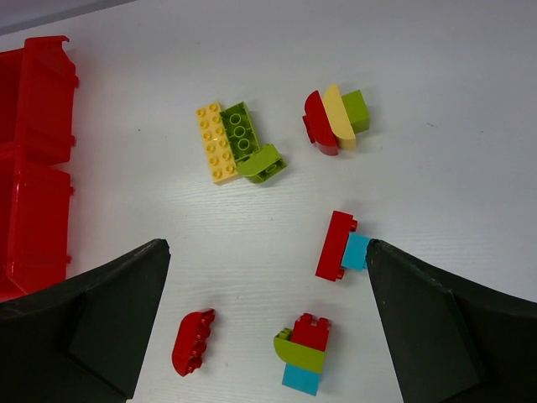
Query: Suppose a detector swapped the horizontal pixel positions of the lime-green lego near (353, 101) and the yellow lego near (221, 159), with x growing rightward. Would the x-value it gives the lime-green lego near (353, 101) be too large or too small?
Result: too small
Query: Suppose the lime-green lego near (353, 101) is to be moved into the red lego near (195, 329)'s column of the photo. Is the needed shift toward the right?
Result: no
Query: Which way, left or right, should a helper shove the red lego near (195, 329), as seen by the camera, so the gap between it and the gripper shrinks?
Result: right
